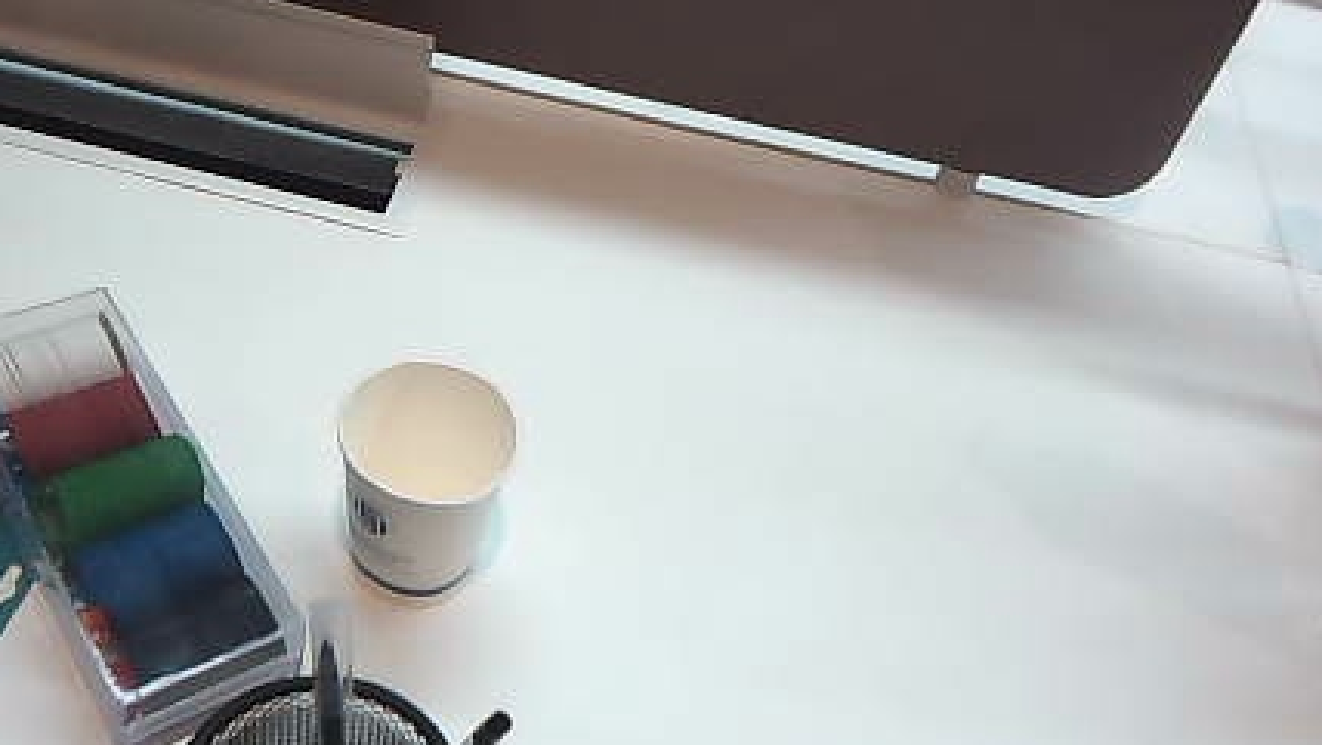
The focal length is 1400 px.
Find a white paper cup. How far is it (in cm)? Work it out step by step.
Pixel: (424, 428)
Edge pixels: (426, 363), (426, 595)
Size in pixels = 595 - 363 = 232 px
Physical size ≈ 9.6 cm
Distance from the camera = focal length * physical size / size in pixels = 1400 * 9.6 / 232 = 57.9 cm
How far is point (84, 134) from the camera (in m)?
0.786
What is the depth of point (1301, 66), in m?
1.013
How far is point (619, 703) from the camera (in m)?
0.572
